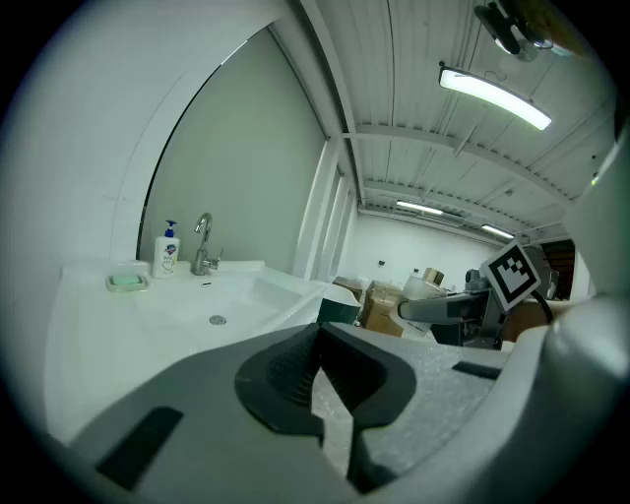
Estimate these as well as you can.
pixel of the basin: (213, 304)
true distance the spot at pixel (426, 207) to the spot at pixel (422, 327): 13 feet
the spot at pixel (409, 157) camera depth: 7 feet
